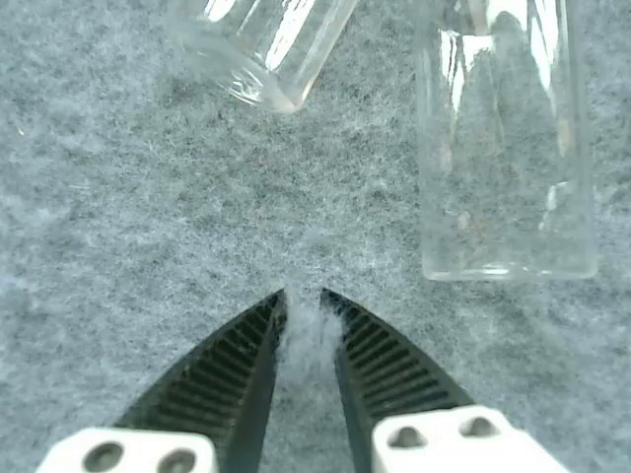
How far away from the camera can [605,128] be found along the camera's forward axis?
137mm

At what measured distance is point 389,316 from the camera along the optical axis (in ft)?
0.439

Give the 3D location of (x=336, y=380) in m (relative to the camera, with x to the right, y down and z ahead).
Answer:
(0.006, 0.043, 0.131)

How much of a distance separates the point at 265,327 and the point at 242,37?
0.291 feet

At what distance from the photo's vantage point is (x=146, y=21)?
139 millimetres

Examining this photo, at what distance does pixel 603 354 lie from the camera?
0.435 feet

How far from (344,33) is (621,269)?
11.1 centimetres

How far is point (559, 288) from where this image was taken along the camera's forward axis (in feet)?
0.440

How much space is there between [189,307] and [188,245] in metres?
0.019

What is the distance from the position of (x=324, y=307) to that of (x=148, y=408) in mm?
56

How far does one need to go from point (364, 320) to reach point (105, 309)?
0.078 metres

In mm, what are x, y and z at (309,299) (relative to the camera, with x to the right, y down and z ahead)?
(-2, 19, 134)

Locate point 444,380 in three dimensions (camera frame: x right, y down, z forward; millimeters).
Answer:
(27, 30, 92)

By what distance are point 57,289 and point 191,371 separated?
6.4 cm

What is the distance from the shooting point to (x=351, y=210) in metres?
0.136

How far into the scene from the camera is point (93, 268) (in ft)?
0.442

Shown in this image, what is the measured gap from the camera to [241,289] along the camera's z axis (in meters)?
0.134

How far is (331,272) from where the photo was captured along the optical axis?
0.442ft
